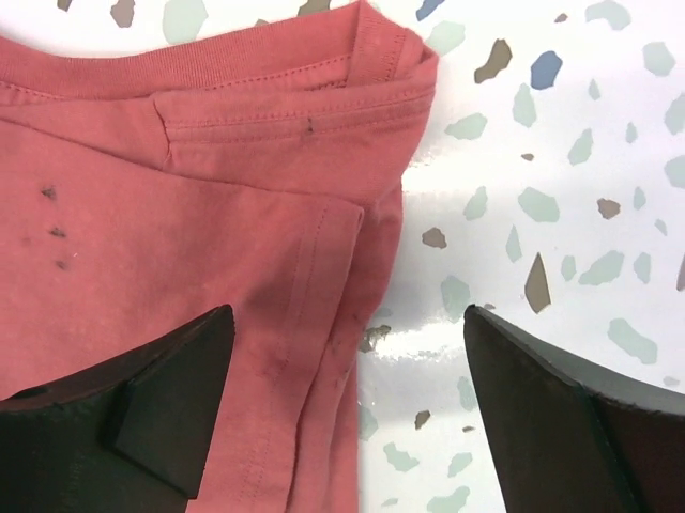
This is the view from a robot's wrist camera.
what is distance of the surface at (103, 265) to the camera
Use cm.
17.1 cm
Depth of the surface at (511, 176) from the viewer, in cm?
17.8 cm
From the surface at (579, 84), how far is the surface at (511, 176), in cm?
4.7 cm
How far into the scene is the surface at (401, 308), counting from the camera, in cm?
18.5 cm
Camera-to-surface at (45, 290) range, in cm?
17.1 cm
